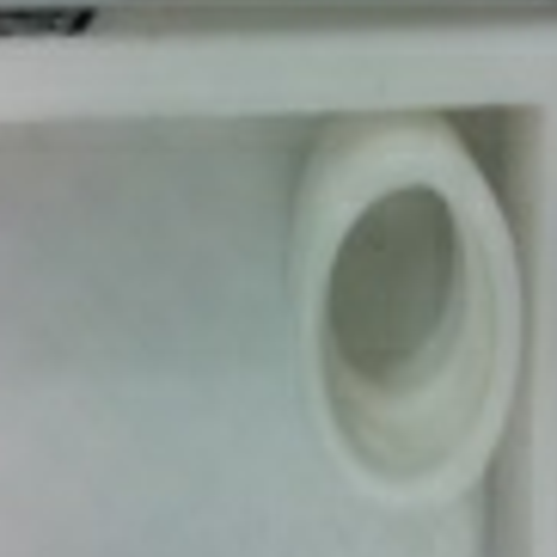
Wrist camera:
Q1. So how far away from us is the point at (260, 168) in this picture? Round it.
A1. 16 centimeters

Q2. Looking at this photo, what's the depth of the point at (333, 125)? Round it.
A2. 15 centimeters

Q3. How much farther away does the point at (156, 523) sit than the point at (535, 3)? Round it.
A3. 3 centimeters

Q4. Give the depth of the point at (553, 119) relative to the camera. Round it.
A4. 13 centimeters

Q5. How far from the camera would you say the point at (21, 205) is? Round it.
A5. 16 centimeters

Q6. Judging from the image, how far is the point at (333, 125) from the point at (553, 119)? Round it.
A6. 3 centimeters

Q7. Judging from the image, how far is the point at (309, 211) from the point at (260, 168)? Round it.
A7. 2 centimeters

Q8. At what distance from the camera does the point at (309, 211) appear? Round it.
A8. 14 centimeters

